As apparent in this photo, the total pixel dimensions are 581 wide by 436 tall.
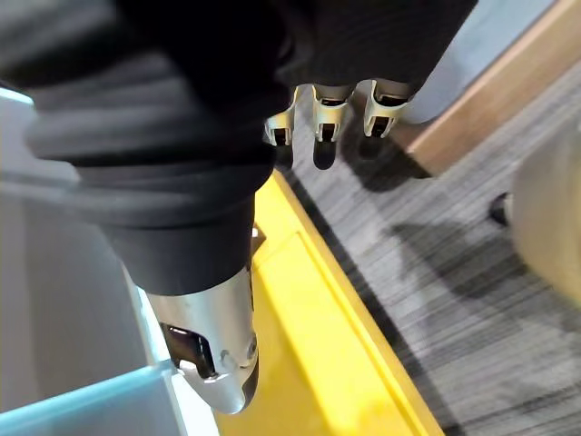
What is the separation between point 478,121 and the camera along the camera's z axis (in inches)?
17.45

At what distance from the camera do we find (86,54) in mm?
40

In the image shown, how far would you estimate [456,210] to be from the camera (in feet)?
1.78

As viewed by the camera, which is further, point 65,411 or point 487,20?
point 65,411

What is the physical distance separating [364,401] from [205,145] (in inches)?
19.02

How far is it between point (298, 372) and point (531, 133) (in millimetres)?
585

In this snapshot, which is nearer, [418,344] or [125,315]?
[418,344]

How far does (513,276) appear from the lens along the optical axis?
0.49 m

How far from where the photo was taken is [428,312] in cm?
56.5

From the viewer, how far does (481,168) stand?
1.707 ft

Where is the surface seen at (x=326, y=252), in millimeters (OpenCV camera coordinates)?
(79, 47, 510)

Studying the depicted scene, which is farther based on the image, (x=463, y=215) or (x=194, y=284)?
(x=463, y=215)

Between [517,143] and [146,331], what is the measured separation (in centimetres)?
116.2

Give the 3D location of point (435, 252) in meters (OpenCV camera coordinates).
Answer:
(0.310, 0.050, 0.564)

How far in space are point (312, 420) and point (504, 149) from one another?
0.59 m

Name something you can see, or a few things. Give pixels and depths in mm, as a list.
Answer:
- yellow board [309,335]: 482 mm

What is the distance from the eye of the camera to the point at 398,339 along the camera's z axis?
600 millimetres

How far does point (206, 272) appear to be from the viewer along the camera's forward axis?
0.06m
